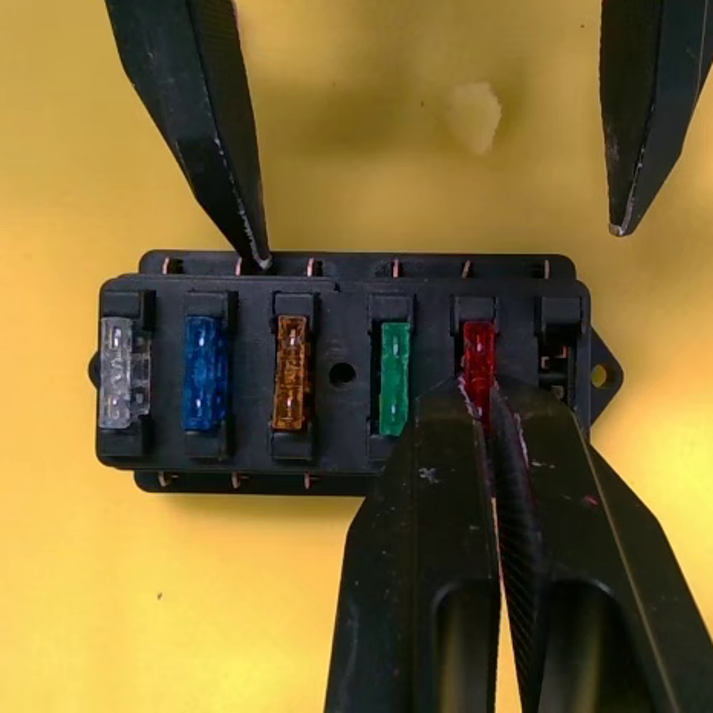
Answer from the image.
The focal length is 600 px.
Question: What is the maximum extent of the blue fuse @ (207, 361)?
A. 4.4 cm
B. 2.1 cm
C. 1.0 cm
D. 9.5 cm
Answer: B. 2.1 cm

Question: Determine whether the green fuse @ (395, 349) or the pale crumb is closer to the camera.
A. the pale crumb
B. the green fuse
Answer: B. the green fuse

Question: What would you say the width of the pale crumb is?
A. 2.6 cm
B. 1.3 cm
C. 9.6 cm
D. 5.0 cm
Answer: B. 1.3 cm

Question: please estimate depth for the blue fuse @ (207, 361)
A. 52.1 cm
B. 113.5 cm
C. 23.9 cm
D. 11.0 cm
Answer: D. 11.0 cm

